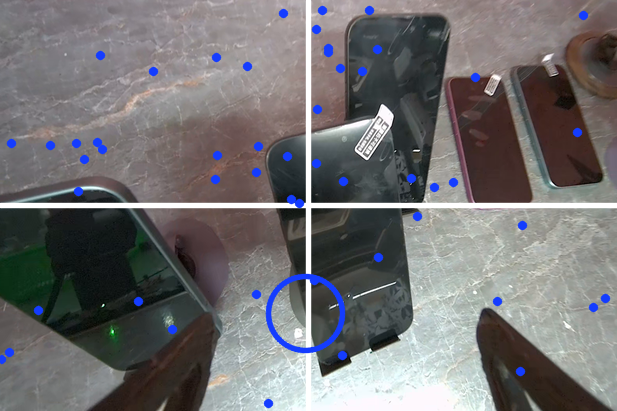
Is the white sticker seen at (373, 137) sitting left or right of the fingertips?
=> My answer: right.
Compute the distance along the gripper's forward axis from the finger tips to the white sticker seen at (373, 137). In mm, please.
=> Approximately 77 mm.
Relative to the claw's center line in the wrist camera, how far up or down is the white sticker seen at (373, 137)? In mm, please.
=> 40 mm up.
